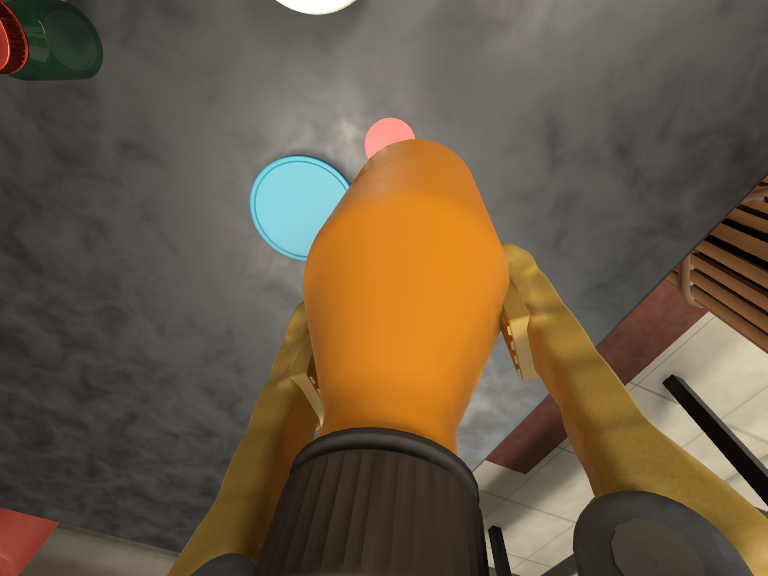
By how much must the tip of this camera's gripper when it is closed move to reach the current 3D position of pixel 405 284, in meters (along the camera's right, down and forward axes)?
(-0.005, -0.008, -0.055)

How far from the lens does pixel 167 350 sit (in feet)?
1.84

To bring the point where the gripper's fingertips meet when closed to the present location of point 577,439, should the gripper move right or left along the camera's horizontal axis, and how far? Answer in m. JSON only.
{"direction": "right", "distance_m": 0.028}

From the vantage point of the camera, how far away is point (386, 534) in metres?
0.04

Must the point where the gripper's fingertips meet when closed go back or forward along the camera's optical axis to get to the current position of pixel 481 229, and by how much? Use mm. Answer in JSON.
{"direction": "back", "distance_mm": 35}

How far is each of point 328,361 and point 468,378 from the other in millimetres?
30

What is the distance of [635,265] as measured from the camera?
46.5 centimetres

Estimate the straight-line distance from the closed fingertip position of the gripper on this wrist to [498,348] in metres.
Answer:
0.44

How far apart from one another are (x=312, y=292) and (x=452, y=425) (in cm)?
5.0

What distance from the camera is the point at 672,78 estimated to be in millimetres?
364

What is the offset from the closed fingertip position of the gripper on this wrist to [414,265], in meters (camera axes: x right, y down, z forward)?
(-0.003, -0.013, -0.051)

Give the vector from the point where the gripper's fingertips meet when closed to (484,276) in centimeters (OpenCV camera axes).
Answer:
(1.6, -1.0, -4.3)

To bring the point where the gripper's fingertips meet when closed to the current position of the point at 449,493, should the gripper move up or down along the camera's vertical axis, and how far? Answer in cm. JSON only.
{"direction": "down", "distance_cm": 2.1}

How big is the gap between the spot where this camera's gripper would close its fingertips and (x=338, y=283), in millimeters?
53

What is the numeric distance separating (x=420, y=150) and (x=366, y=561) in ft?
0.47

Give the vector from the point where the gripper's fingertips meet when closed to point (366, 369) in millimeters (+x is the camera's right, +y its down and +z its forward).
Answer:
(-13, 8, -66)

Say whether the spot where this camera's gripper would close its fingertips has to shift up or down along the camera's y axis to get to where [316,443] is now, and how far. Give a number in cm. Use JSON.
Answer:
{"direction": "down", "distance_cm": 1.6}

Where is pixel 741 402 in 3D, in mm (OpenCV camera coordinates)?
(1626, 521, 1671)

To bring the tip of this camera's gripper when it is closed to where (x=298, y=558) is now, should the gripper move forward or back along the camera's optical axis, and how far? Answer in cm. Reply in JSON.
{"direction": "back", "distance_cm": 9.3}

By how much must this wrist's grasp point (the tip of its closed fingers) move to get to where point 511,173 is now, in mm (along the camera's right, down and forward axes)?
(134, -137, 279)
